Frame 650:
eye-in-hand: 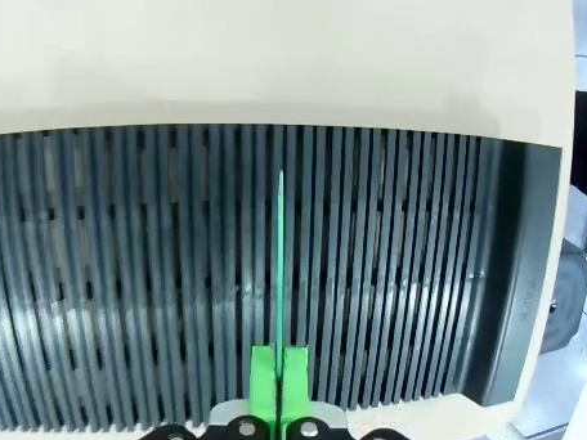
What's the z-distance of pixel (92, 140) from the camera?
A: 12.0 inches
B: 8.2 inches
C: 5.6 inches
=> B
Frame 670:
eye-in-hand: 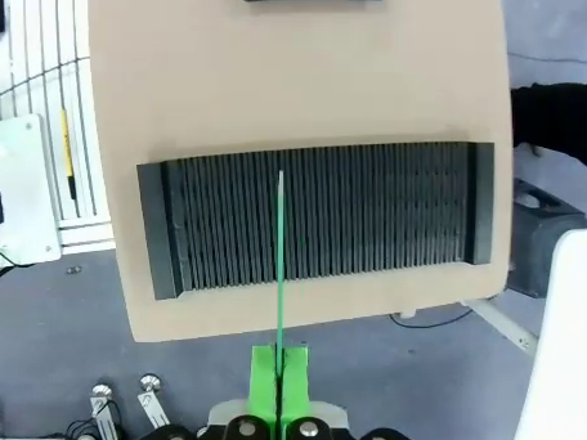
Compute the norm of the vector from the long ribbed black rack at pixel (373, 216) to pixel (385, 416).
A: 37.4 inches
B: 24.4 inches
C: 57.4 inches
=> C
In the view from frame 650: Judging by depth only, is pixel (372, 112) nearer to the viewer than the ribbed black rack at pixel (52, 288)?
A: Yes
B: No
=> B
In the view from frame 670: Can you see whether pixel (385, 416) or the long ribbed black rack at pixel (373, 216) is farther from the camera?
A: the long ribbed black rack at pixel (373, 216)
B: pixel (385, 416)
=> B
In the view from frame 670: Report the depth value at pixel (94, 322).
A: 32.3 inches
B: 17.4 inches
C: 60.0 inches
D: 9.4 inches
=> C
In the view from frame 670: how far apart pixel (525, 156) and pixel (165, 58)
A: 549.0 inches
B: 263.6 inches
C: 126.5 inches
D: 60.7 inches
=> D
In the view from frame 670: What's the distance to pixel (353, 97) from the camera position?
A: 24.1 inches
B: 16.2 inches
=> A
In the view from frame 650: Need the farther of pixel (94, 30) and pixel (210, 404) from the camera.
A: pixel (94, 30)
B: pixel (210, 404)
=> B
